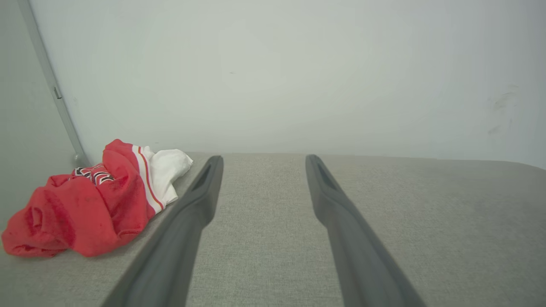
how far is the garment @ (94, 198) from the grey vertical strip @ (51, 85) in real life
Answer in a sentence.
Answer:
The real-world distance between the grey vertical strip @ (51, 85) and the garment @ (94, 198) is approximately 0.640 m.
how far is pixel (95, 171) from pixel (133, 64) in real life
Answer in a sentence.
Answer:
The real-world distance between pixel (133, 64) and pixel (95, 171) is approximately 0.466 m.
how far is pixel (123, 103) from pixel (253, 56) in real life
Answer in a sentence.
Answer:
The real-world distance between pixel (253, 56) and pixel (123, 103) is approximately 0.438 m.
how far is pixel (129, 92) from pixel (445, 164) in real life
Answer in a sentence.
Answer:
The real-world distance between pixel (445, 164) and pixel (129, 92) is approximately 0.869 m.
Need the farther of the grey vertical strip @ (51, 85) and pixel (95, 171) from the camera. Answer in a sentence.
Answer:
As for the grey vertical strip @ (51, 85) and pixel (95, 171), the farther away is the grey vertical strip @ (51, 85).
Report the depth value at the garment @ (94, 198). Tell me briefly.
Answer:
Measured from the camera, the garment @ (94, 198) is 0.233 m away.
